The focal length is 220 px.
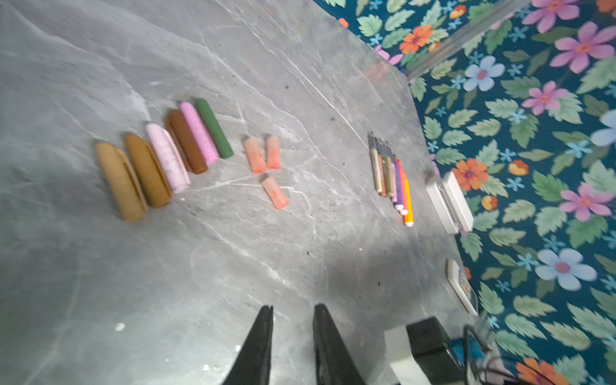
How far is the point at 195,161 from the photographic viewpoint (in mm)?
198

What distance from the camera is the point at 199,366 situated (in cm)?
17.0

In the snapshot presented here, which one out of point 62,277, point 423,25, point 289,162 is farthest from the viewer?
point 423,25

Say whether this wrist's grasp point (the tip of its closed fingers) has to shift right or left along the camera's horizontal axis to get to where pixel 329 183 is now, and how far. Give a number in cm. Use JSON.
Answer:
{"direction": "right", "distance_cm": 5.2}

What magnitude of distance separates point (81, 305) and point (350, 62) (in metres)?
0.552

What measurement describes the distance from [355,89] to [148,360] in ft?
1.662

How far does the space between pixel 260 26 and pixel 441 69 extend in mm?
660

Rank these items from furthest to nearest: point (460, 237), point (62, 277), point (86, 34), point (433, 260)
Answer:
1. point (460, 237)
2. point (433, 260)
3. point (86, 34)
4. point (62, 277)

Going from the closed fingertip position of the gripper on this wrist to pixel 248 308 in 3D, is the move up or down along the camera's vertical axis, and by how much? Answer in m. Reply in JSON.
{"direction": "down", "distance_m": 0.050}

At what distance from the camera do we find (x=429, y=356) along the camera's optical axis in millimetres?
151

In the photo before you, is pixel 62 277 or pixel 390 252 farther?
pixel 390 252

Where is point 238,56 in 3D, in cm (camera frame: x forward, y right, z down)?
(27.9, -7.4, -16.8)

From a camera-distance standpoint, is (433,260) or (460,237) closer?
(433,260)

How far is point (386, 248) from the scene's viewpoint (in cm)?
37.7

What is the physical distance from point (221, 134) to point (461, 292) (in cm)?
61.0

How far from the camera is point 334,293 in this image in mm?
277

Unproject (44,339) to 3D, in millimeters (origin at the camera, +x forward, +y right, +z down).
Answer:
(127, -149, 80)

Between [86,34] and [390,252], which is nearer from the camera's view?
[86,34]

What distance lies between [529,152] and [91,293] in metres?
0.854

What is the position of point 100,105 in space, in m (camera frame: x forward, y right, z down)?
(0.173, -0.157, -0.068)

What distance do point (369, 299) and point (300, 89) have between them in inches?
12.57

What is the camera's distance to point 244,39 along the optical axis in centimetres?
29.4

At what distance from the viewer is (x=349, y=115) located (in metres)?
0.418

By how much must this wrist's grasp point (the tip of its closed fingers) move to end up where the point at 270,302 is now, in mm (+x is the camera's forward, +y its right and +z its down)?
(126, -25, 51)

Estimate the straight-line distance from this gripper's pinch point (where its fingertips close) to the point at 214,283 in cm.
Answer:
12.4

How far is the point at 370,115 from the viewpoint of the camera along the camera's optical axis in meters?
0.475

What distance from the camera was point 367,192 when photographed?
38.7cm
